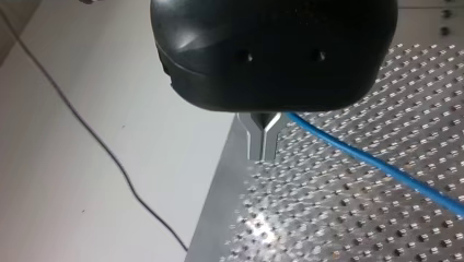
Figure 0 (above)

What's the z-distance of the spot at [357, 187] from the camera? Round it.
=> It's about 38 centimeters away.
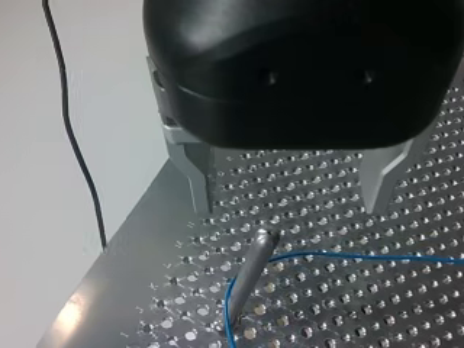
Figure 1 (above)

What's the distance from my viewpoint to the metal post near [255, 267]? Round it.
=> Somewhere near 23 centimeters.
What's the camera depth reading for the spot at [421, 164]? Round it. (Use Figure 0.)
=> About 37 centimeters from the camera.
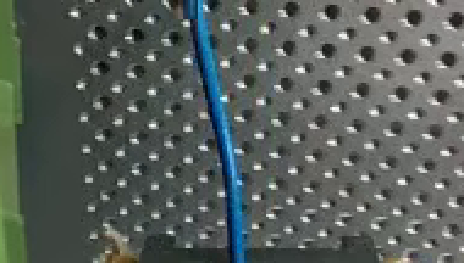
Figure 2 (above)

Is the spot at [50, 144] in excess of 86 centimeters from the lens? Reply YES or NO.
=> NO
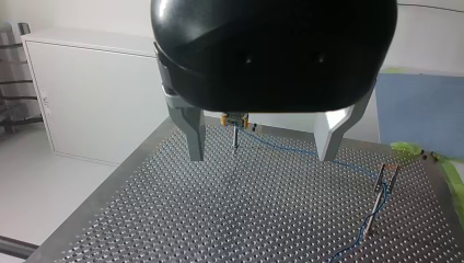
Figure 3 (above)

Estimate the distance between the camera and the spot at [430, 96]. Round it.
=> Estimated at 123 centimeters.
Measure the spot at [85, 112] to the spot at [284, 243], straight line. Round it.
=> Roughly 152 centimeters.
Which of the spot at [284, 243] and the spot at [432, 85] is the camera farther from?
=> My answer is the spot at [432, 85].
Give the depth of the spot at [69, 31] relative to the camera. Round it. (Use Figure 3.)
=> Looks like 180 centimeters.
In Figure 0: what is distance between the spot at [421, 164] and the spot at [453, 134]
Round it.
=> I get 5 centimeters.
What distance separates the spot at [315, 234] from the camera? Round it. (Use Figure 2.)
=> It's about 42 centimeters away.
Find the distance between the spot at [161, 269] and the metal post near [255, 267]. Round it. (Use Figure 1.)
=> About 15 centimeters.
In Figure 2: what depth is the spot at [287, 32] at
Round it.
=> 37 centimeters.
